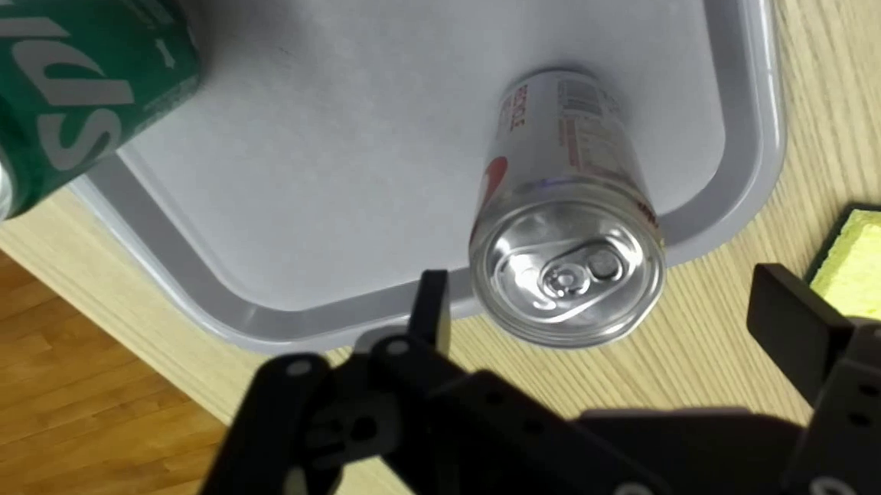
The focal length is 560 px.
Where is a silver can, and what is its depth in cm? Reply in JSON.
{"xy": [567, 156], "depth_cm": 15.9}
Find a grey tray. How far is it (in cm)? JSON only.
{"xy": [345, 186], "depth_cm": 26.6}
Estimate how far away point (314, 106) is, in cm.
24.5
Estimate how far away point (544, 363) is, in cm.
32.7
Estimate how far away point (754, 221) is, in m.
0.267
